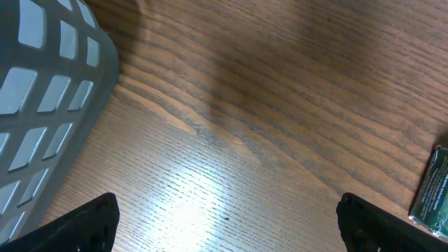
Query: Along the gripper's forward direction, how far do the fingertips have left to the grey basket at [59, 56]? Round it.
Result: 5 cm
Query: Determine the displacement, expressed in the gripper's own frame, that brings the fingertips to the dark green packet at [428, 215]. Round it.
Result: 16 cm to the right; 6 cm down; 5 cm forward
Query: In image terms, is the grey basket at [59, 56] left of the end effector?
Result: yes
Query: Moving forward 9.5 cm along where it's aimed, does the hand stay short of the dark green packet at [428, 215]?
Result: no
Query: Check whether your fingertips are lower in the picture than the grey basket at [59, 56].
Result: yes
